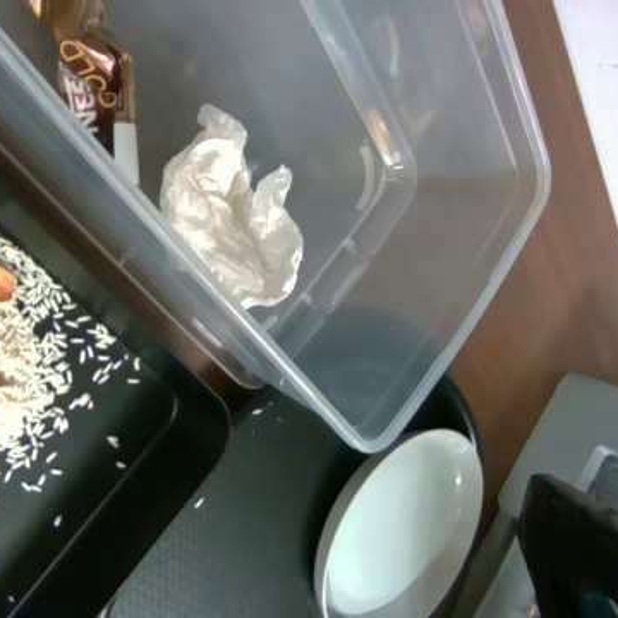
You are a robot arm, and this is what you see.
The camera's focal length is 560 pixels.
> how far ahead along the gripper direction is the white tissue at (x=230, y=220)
6.8in
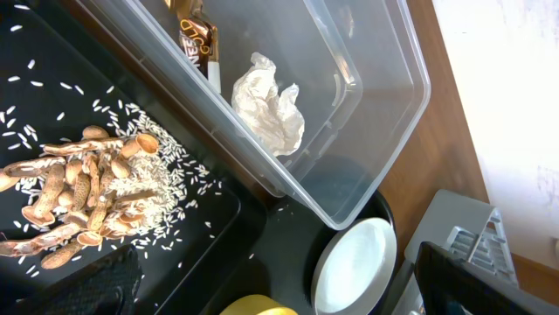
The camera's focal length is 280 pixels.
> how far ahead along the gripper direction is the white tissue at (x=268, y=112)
6.8in
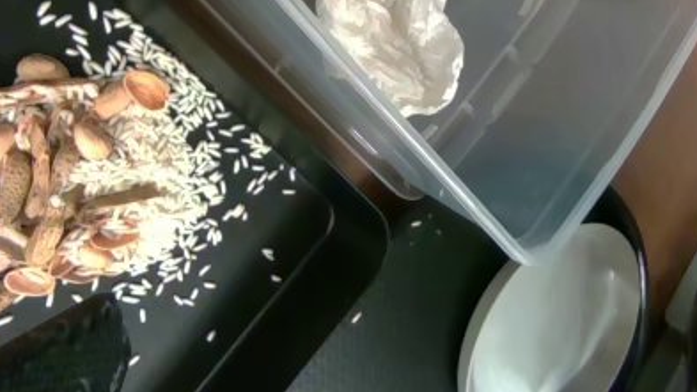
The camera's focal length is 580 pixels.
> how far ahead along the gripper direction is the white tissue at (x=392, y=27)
6.9in
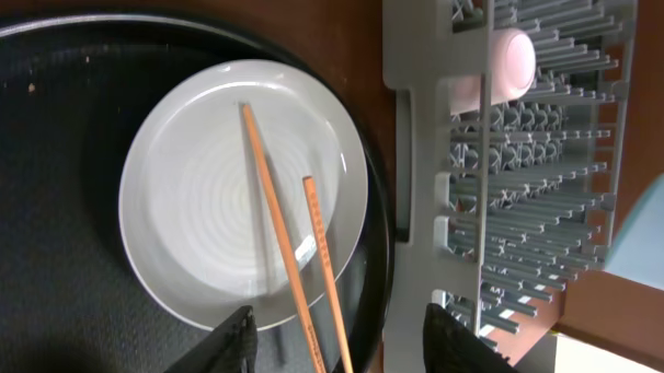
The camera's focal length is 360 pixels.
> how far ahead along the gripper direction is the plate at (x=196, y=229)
5.1in
